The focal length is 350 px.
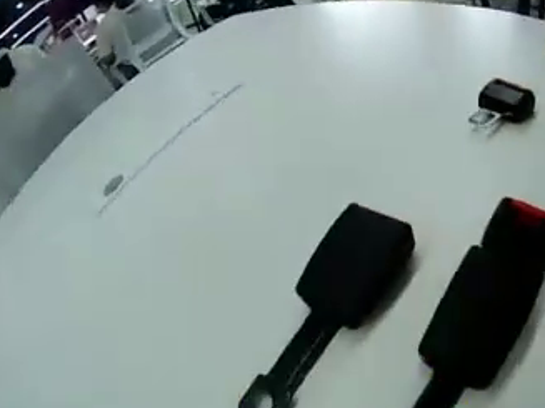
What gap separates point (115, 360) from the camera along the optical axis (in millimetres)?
263

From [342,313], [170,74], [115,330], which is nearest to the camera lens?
[342,313]

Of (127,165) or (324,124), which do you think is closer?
(324,124)

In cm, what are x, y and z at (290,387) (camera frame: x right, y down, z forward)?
(0.7, 10.9, 19.3)

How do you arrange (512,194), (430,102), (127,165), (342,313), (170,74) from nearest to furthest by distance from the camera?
1. (342,313)
2. (512,194)
3. (430,102)
4. (127,165)
5. (170,74)

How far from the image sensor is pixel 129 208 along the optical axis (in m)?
0.41

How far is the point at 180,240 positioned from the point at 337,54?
354 millimetres

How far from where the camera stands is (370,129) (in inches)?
13.20

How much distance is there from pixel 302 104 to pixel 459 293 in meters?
0.31

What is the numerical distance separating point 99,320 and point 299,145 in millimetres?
262

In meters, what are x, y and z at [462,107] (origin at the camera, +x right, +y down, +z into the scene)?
(0.185, -0.107, 0.316)

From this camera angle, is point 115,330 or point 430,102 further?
point 430,102

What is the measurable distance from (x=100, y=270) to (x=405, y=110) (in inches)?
14.27

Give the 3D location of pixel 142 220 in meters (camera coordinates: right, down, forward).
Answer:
(-0.146, 0.013, 0.377)

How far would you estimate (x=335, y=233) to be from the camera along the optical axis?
22.3 centimetres

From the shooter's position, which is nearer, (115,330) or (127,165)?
(115,330)

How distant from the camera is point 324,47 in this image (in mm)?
532

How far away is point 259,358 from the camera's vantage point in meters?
0.21

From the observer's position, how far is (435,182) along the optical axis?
26.0 centimetres

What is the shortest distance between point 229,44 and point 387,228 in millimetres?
667

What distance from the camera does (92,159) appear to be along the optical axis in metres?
0.59

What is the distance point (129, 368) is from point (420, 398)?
22.5cm

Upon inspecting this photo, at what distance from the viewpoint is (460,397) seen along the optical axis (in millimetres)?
150
